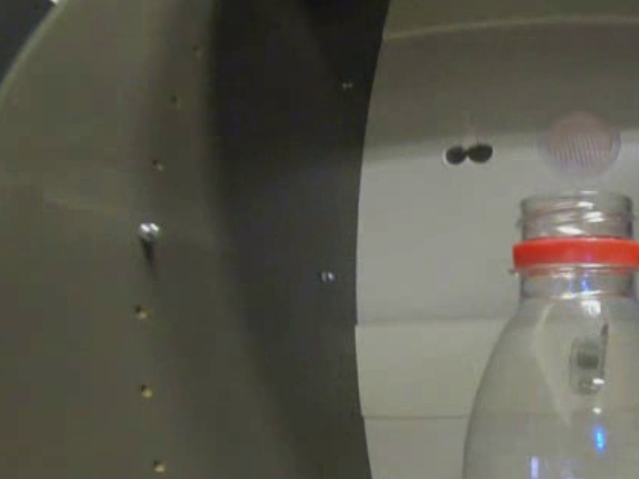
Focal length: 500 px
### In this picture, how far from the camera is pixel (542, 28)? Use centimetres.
I'd estimate 38.9 centimetres.

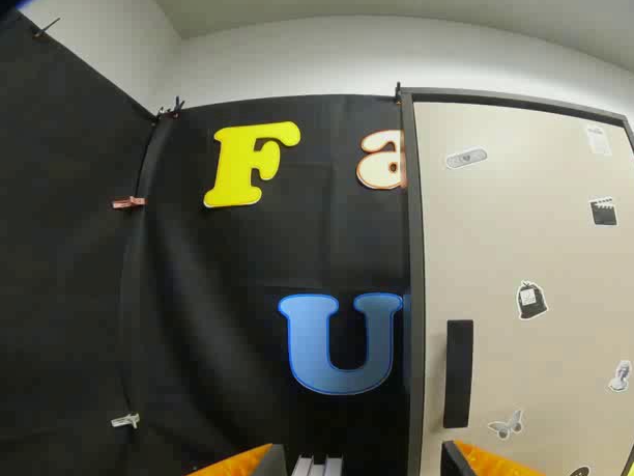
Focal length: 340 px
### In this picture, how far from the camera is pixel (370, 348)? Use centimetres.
I'd estimate 79.1 centimetres.

